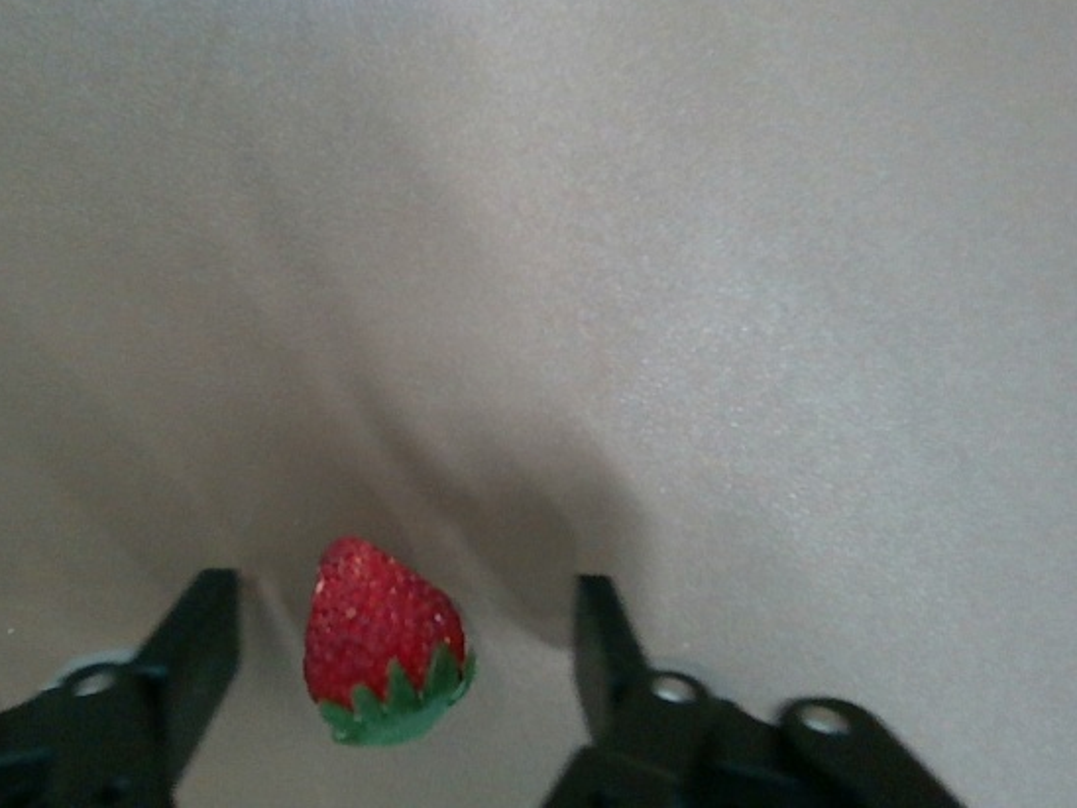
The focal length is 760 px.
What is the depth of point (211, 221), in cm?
14.0
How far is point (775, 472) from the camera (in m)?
0.146
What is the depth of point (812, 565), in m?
0.149
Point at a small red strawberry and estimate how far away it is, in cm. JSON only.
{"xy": [390, 665], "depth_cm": 13.0}
